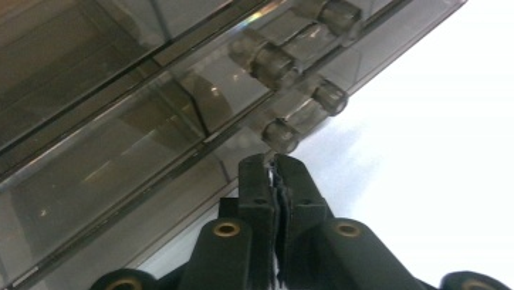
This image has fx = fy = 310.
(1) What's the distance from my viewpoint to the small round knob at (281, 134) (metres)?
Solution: 0.109 m
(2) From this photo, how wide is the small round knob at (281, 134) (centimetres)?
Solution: 1.3 cm
